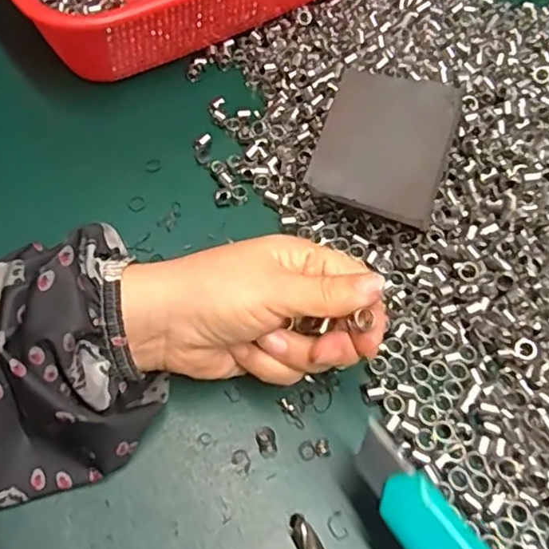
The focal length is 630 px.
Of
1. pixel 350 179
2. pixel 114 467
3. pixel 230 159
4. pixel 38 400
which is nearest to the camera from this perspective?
pixel 38 400

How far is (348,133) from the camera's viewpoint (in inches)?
13.89

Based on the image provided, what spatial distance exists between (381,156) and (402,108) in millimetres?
32

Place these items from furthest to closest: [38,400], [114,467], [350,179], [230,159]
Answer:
[230,159]
[350,179]
[114,467]
[38,400]

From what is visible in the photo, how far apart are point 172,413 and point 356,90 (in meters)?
0.205

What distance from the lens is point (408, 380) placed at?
1.091ft

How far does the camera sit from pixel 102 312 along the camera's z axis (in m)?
0.274

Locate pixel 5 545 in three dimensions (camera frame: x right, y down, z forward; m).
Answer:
(-0.119, 0.118, 0.284)

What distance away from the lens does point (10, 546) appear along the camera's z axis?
0.934 ft

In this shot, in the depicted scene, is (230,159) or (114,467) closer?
(114,467)

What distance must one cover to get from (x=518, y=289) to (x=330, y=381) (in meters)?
0.111

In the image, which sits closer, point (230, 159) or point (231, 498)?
point (231, 498)

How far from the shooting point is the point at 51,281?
10.35 inches

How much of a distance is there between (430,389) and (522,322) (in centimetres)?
6.1

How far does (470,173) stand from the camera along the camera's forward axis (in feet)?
1.186

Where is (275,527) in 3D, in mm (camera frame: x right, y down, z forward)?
(0, 113, 300)

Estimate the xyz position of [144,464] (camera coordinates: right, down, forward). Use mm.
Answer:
(-63, 89, 307)

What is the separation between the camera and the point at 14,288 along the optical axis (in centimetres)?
26.9

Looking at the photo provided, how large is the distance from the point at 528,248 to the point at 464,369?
74 millimetres

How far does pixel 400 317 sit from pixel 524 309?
63mm

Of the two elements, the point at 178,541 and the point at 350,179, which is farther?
the point at 350,179

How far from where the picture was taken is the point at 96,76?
1.360 ft

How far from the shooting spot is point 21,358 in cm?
26.5
